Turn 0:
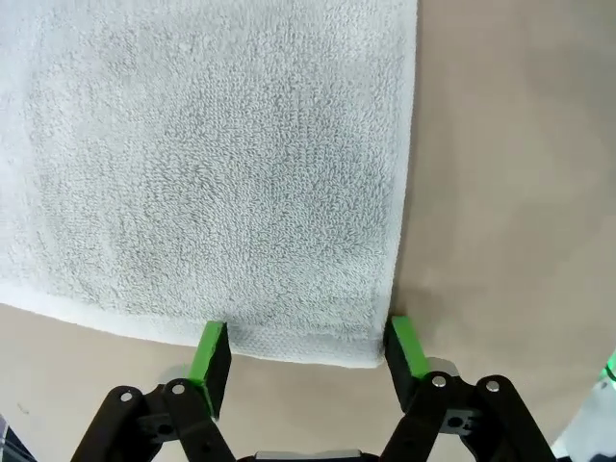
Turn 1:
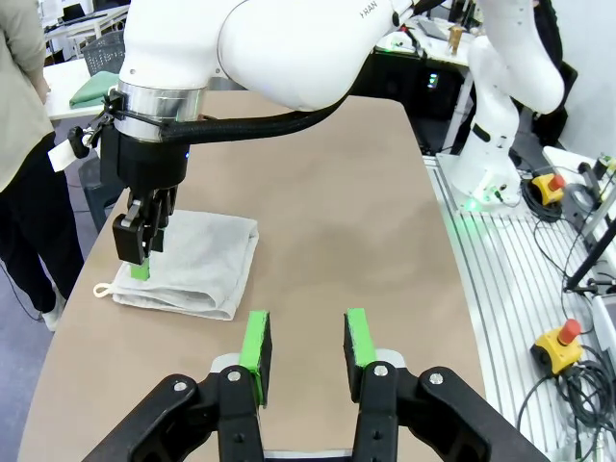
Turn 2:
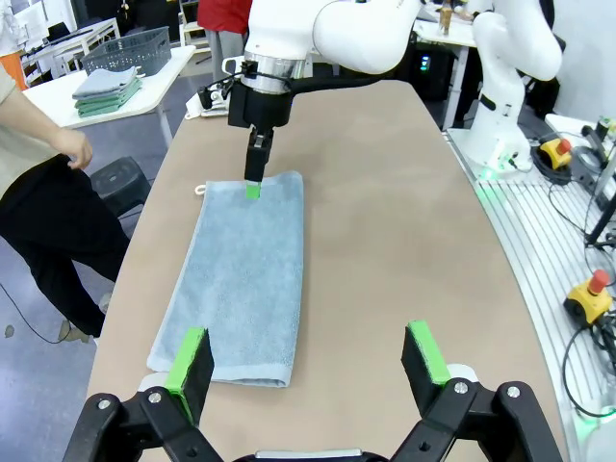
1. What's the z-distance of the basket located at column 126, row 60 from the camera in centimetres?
98.7cm
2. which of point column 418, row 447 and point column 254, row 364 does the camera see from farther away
point column 254, row 364
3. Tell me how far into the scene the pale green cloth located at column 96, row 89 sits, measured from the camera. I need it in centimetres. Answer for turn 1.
85.7cm
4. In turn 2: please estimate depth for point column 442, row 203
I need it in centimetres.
56.7cm
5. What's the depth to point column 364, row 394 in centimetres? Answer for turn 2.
36.6cm
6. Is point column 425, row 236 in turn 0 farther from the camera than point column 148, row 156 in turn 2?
no
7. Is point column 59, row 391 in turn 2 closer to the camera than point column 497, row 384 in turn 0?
no
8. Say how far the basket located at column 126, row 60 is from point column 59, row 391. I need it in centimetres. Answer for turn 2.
137.5cm
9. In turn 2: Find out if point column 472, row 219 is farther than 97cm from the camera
no
